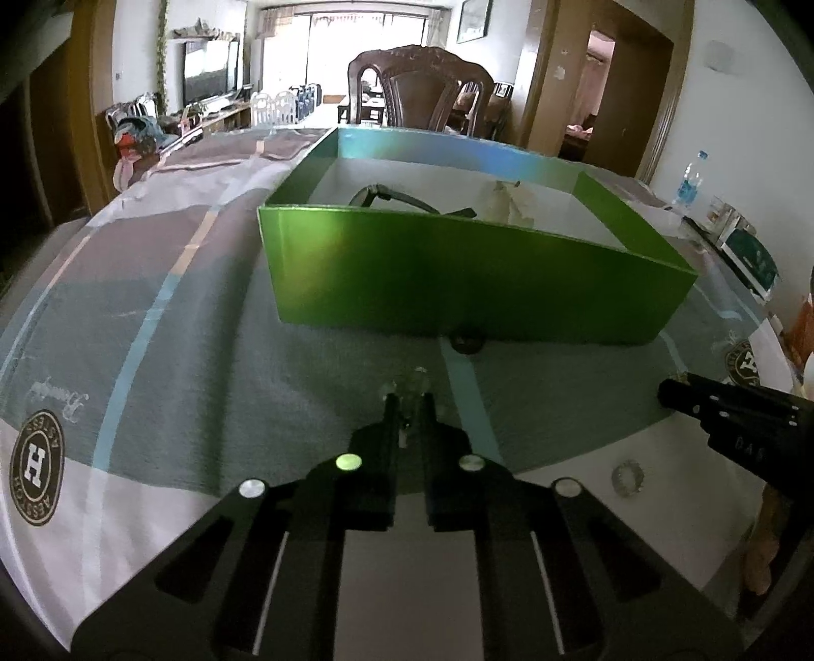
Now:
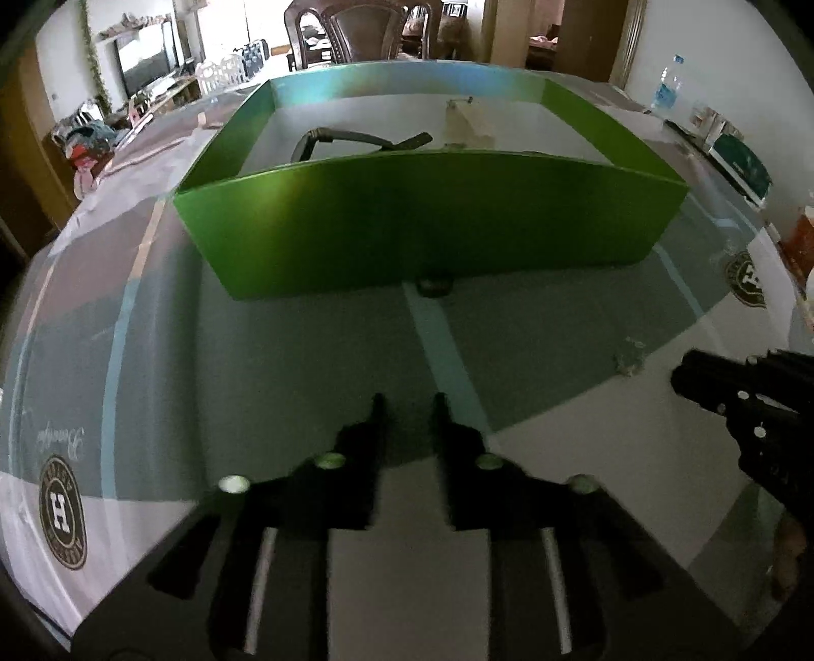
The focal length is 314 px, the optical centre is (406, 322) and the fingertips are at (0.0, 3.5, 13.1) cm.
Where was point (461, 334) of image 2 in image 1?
[487, 387]
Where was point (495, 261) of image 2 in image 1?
[522, 329]
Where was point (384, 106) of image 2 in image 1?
[437, 176]
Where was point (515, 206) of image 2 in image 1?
[547, 281]
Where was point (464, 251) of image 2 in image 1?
[498, 316]
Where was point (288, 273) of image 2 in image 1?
[338, 305]
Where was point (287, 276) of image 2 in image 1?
[336, 307]
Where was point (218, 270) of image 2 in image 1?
[275, 286]
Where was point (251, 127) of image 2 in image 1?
[317, 168]
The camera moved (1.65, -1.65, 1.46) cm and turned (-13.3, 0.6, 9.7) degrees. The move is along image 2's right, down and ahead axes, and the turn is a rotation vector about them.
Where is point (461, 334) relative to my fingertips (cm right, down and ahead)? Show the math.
Same point in image 1: (487, 387)
Lens distortion: small
Without the rotation = (487, 387) rotated by (13.3, -0.6, -9.7) degrees = (486, 300)
Shift in y = 300 - 334 = -34 px
Pixels from centre = 300 - 322 = -22 px
Depth = (focal length · move down - pixels from centre · move ahead) / shift = (314 · (-1.65) - (-22) · 1.46) / (-34) = (-518.1 - (-32.12)) / (-34) = -485.98 / (-34) = 14.3 cm
Right of the camera = (x - centre x) · depth / focal length = (461 - 406) · 14.3 / 314 = 2.5 cm
Down from the camera = (y - centre y) · depth / focal length = (334 - 322) · 14.3 / 314 = 0.5 cm
From the fingertips = (right, down, depth) - fingertips = (2.5, 0.5, 14.3) - (0.0, 3.5, 13.1) = (2.5, -3.0, 1.2) cm
Between the fingers? no
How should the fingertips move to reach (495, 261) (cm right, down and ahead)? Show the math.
Same point in image 1: (522, 329)
Lens distortion: too large to triangulate
Depth ≈ 16.0 cm
Right of the camera ≈ 4.7 cm
Down from the camera ≈ -3.2 cm
From the fingertips = (right, down, depth) - fingertips = (4.7, -3.2, 16.0) - (0.0, 3.5, 13.1) = (4.7, -6.7, 2.9) cm
Between the fingers? no
